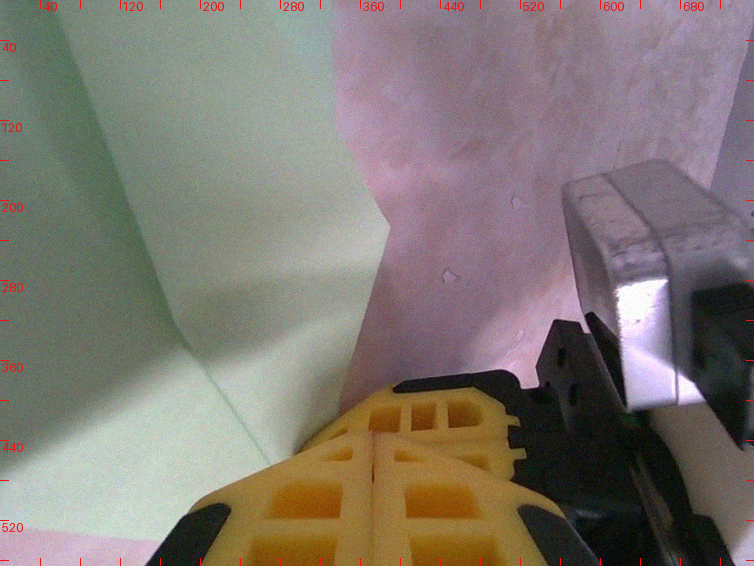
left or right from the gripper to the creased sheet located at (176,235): left
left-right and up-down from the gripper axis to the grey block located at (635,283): 4.5 cm to the right; 3.7 cm up
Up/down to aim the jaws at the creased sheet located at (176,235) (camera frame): up
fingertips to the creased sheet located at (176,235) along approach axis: 2.3 cm
